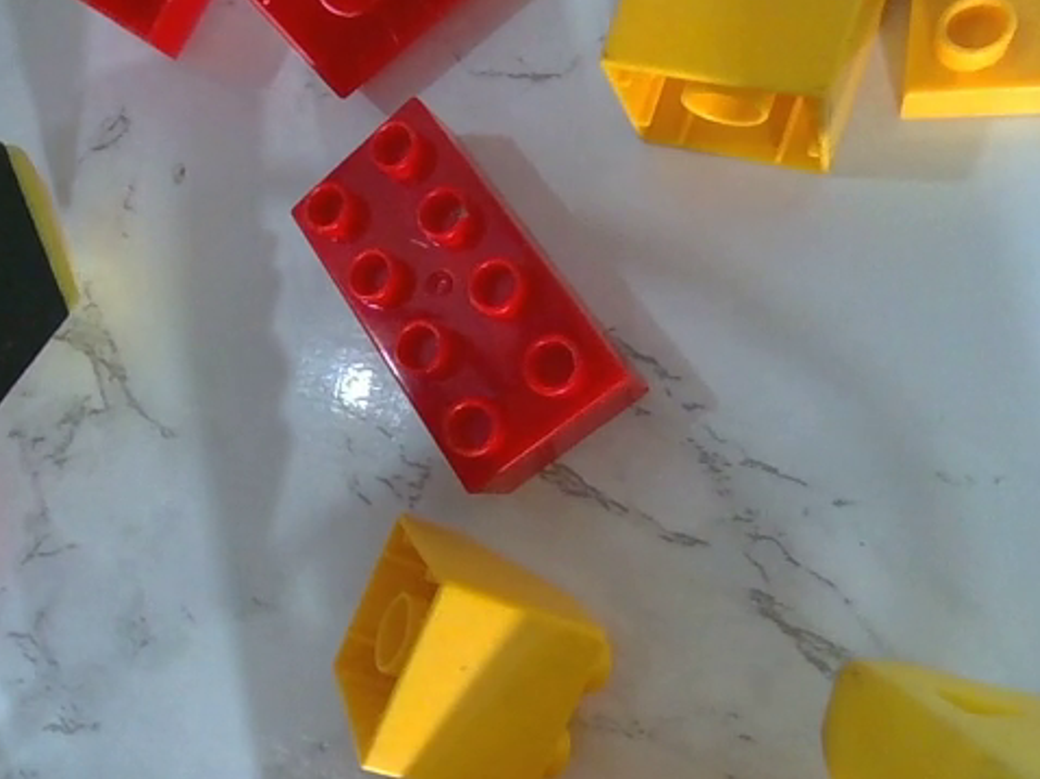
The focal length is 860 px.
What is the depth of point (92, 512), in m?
0.198
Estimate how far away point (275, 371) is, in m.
0.180
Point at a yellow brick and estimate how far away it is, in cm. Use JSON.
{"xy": [471, 682], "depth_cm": 12.7}
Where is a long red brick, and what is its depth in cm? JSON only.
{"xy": [466, 290], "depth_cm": 14.0}
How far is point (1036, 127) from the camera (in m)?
0.125
